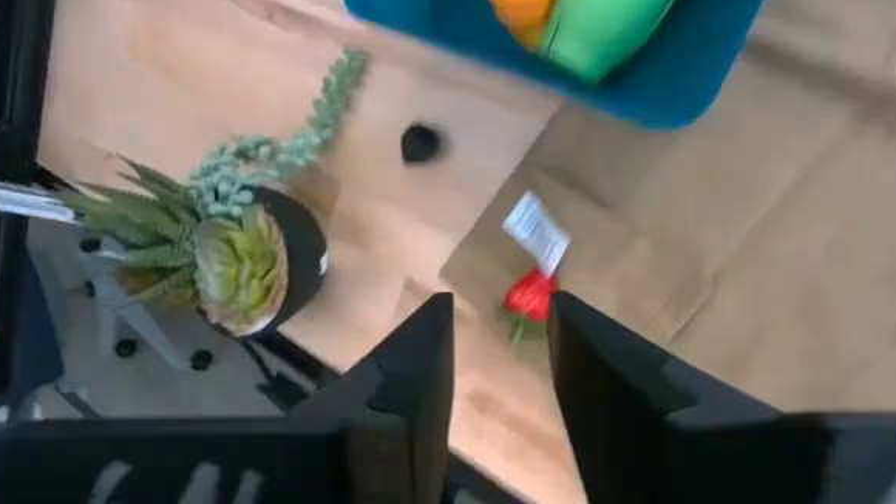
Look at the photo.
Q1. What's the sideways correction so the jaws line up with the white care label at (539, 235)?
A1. Should be 3.5 centimeters to the right.

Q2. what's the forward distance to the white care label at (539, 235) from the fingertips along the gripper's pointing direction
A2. Roughly 17.0 centimeters ahead of the tips.

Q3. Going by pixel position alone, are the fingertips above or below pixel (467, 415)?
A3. The fingertips appear above pixel (467, 415) in the image.

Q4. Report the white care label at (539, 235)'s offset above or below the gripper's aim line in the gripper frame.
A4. The gripper should go 4.9 centimeters down.

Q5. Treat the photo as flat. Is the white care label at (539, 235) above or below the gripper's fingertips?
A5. The white care label at (539, 235) appears above the gripper's fingertips in the photo.

